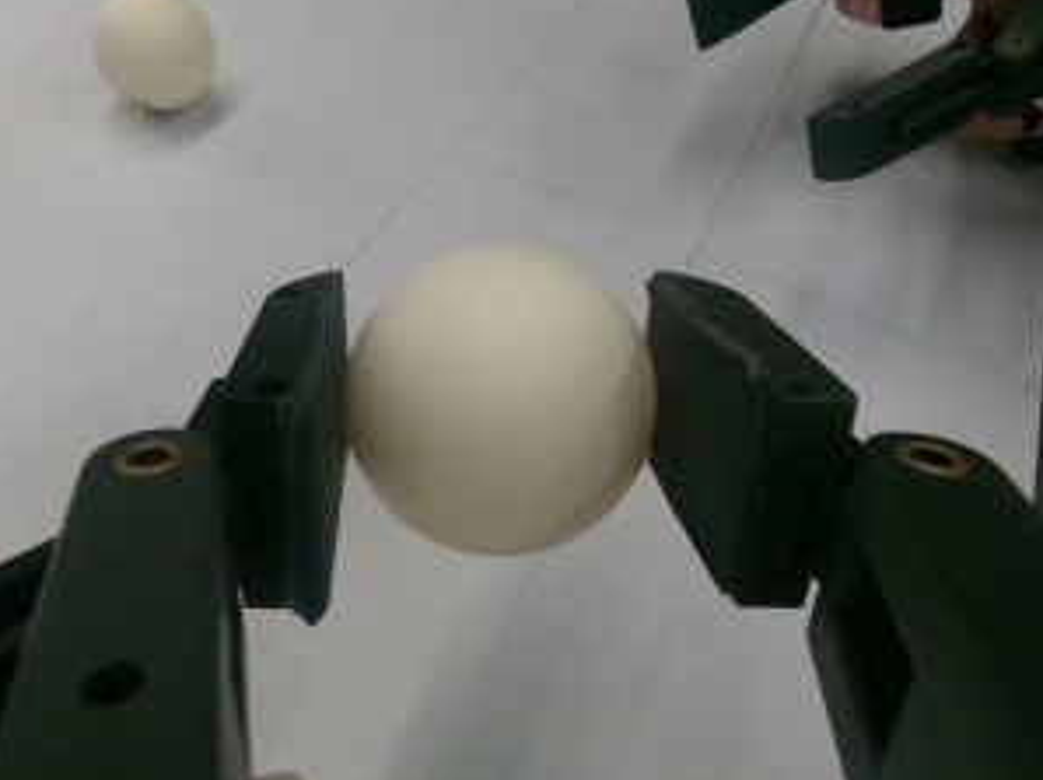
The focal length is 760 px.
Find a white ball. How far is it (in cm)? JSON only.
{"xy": [498, 400], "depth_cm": 9.6}
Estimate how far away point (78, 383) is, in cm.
20.2
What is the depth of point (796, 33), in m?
0.342
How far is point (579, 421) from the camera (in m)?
0.098
